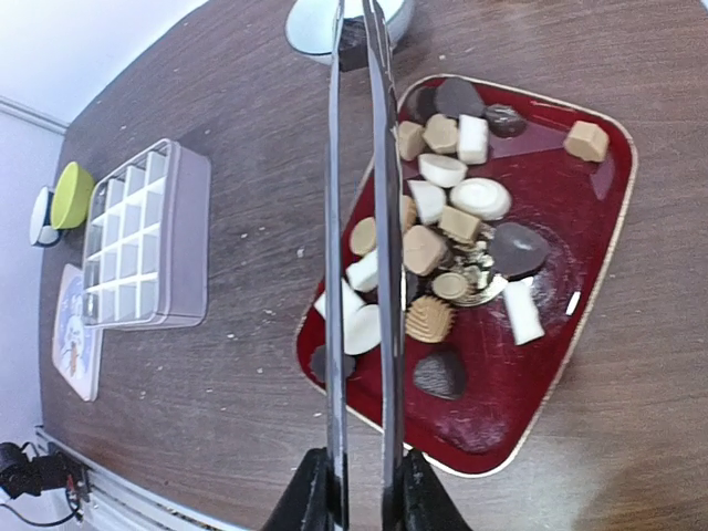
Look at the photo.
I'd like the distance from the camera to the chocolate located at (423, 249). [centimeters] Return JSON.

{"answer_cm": 22.3}

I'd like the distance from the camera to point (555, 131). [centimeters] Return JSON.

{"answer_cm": 22.0}

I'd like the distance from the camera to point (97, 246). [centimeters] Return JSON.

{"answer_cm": 38.9}

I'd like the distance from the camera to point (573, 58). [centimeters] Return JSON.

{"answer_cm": 22.0}

